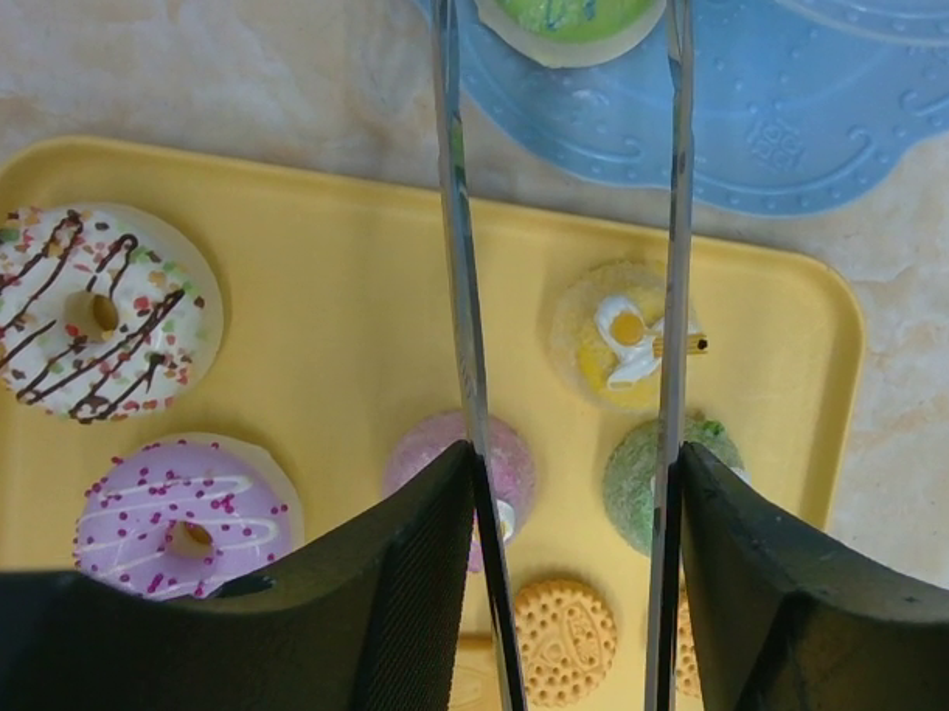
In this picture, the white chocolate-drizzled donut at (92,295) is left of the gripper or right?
Left, judging by the image.
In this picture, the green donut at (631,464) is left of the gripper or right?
Right, judging by the image.
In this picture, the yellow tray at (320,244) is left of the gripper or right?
Left, judging by the image.
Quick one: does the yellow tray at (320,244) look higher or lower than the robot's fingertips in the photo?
In the photo, the yellow tray at (320,244) appears higher than the robot's fingertips.
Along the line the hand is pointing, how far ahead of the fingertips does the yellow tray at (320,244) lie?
That'd be 10.5 centimetres.
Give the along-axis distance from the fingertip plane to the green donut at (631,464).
About 5.1 centimetres.
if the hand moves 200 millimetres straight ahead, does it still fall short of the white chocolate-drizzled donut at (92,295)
No
